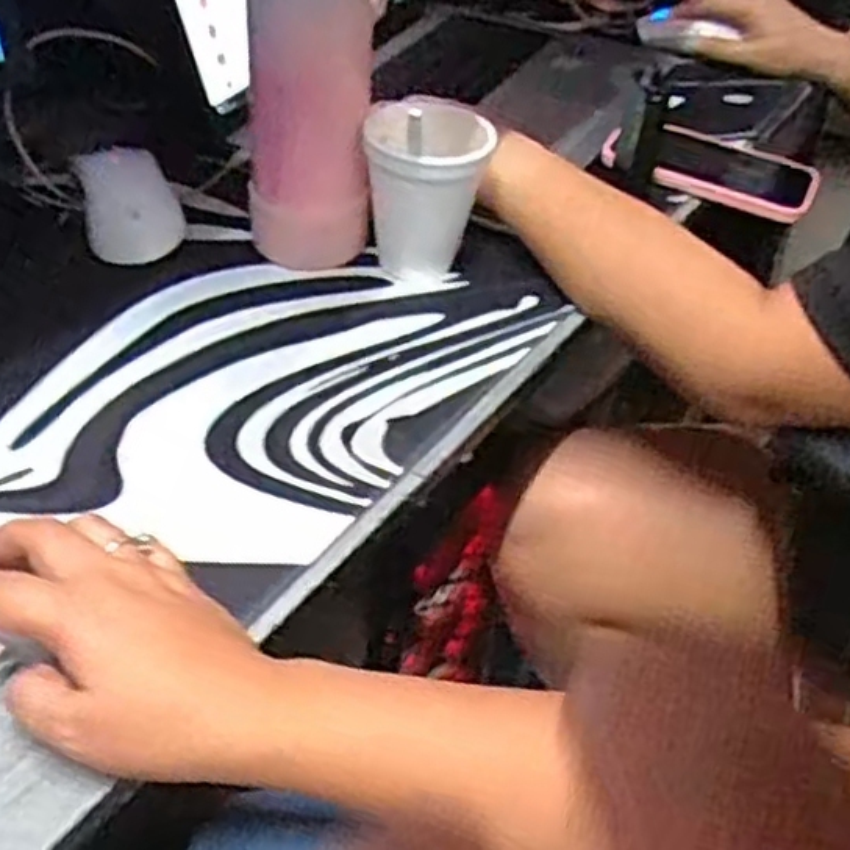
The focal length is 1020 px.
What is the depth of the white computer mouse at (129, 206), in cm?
66.8
